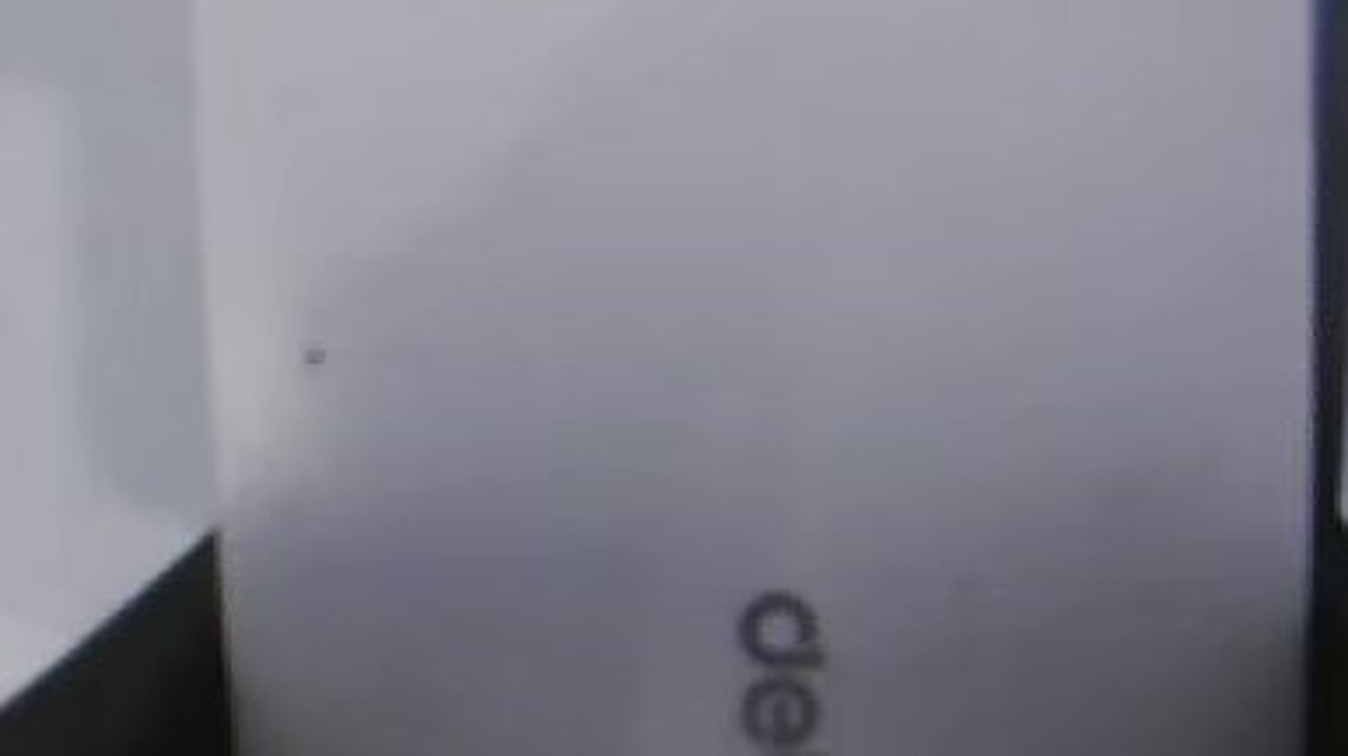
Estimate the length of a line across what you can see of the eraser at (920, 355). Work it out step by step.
Actual size: about 6.2 cm
Edges: (211, 355), (1311, 355)
Size in the image = 1311 - 211 = 1100 px
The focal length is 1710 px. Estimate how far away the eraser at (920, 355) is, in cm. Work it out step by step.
Depth = focal length * actual size / size in the image = 1710 * 6.2 / 1100 = 9.6 cm
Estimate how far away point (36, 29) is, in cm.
12.1
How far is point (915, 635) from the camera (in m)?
0.097
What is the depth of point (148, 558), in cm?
12.8
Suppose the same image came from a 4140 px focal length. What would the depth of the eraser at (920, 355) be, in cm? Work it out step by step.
Depth = focal length * actual size / size in the image = 4140 * 6.2 / 1100 = 23.3 cm
